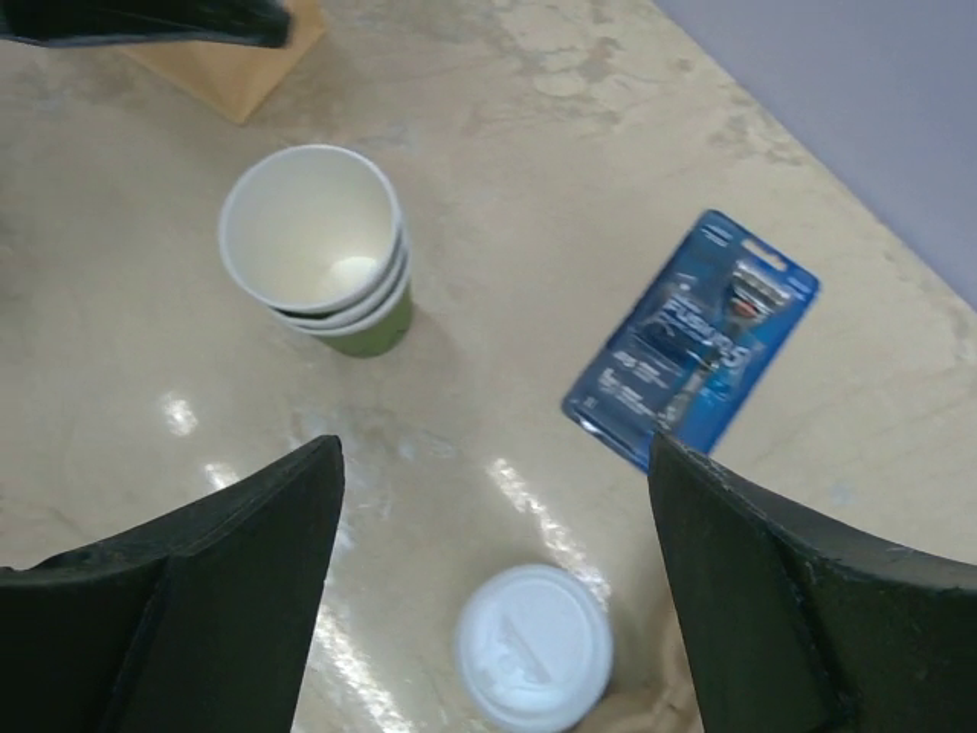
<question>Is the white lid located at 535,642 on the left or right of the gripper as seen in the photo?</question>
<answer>right</answer>
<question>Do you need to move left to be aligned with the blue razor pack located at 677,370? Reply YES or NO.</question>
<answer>NO</answer>
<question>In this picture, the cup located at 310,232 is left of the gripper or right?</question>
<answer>left</answer>
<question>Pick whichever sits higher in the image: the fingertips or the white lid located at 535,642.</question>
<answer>the fingertips</answer>
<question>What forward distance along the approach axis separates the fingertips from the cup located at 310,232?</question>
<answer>22 cm</answer>
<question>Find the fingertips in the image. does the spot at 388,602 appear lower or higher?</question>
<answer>lower</answer>
